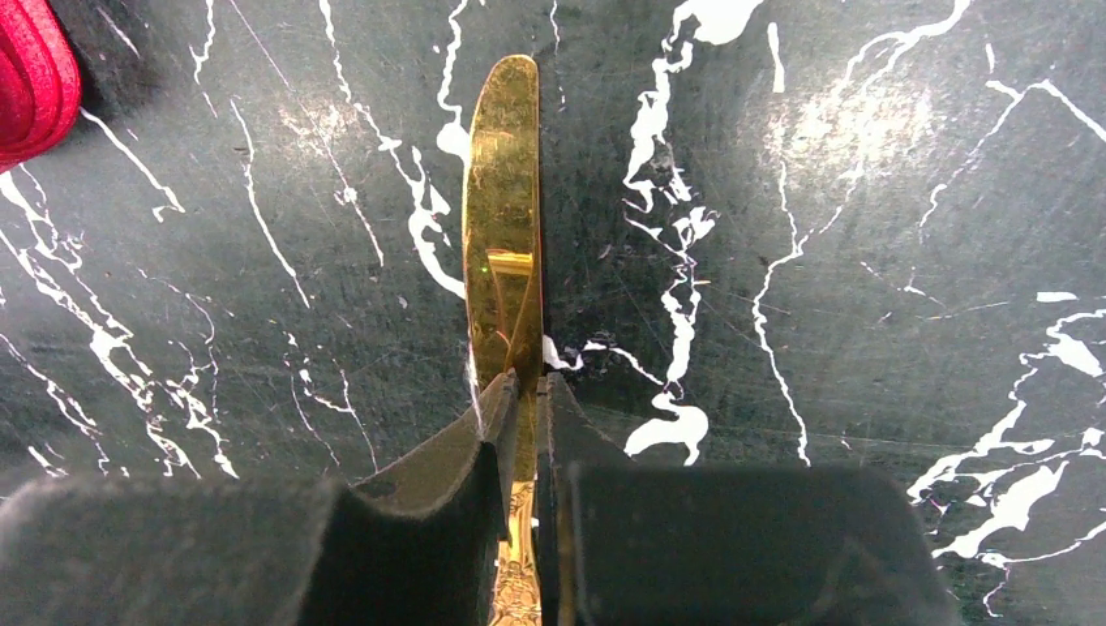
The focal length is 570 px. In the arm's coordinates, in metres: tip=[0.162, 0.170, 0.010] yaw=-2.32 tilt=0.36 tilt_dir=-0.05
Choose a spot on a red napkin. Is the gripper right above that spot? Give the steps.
Red napkin: at (39, 78)
Going straight down, the gripper lands at: (526, 379)
Gap right in the image ≈ -0.110 m
Gap up in the image ≈ 0.071 m
Image right, in the arm's axes = (cos(yaw), sin(yaw)) = (cos(-2.32), sin(-2.32)) = (-0.681, -0.732)
Image up, in the arm's axes = (-sin(yaw), cos(yaw)) = (0.732, -0.681)
Move = gap right · image right + gap up · image up = -0.110 · (-0.681, -0.732) + 0.071 · (0.732, -0.681) = (0.127, 0.032) m
Target = tip + move = (0.162, 0.170) + (0.127, 0.032) = (0.289, 0.202) m
Distance to move = √(0.127² + 0.032²) = 0.131 m
Lined up (within 0.02 m)? 0.131 ≥ 0.02, so no
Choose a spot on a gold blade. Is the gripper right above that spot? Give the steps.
Gold blade: at (501, 224)
Going straight down, the gripper lands at: (526, 379)
Gap right in the image ≈ -0.005 m
Gap up in the image ≈ 0.044 m
Image right, in the arm's axes = (cos(yaw), sin(yaw)) = (cos(-2.32), sin(-2.32)) = (-0.681, -0.732)
Image up, in the arm's axes = (-sin(yaw), cos(yaw)) = (0.732, -0.681)
Move = gap right · image right + gap up · image up = -0.005 · (-0.681, -0.732) + 0.044 · (0.732, -0.681) = (0.036, -0.026) m
Target = tip + move = (0.162, 0.170) + (0.036, -0.026) = (0.198, 0.144) m
Distance to move = √(0.036² + (-0.026)²) = 0.044 m
Lined up (within 0.02 m)? 0.044 ≥ 0.02, so no
